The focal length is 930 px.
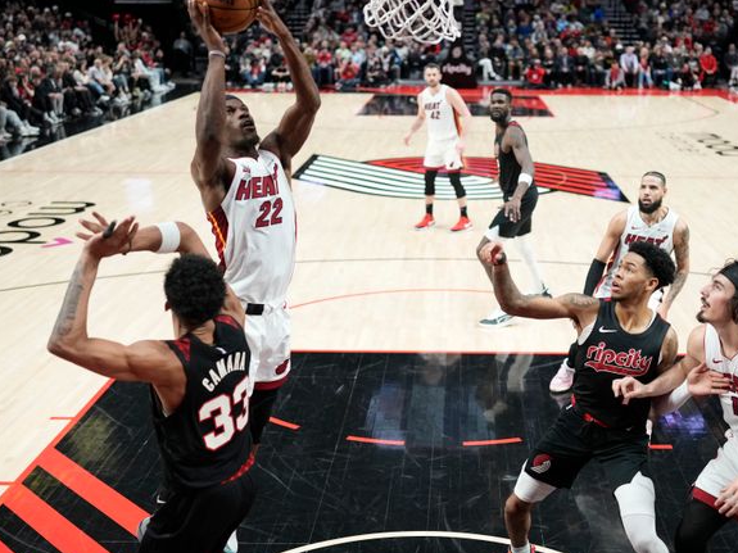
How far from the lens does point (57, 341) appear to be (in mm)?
2858

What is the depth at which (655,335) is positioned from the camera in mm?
3833

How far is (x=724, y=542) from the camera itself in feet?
14.6

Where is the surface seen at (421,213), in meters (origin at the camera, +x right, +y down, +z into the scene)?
(0.64, -0.76, 11.31)

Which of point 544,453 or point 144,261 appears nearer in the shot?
point 544,453

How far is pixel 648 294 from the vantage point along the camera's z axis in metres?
3.94

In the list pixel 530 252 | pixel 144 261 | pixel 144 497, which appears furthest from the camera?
pixel 144 261

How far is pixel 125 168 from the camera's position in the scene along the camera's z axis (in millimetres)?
14131

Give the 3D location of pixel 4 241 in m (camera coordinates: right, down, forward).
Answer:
(-3.85, -0.36, 10.13)

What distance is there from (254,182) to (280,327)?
2.30 feet

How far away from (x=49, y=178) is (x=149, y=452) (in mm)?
8916

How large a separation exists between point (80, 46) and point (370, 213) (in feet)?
51.4

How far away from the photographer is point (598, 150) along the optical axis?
50.7 feet

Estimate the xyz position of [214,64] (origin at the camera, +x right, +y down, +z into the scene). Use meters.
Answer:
(-0.66, -0.90, 4.05)

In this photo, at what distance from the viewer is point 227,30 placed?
4649mm

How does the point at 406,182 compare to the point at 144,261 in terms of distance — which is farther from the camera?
the point at 406,182

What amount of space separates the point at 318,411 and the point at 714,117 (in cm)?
1630

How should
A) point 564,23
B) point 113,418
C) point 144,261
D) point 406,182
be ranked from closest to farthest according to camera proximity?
point 113,418 < point 144,261 < point 406,182 < point 564,23

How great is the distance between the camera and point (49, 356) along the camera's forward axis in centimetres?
690

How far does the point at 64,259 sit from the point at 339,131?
28.3ft

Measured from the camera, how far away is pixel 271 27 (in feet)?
14.6

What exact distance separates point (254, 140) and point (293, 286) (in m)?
4.26

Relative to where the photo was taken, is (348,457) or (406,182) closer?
(348,457)
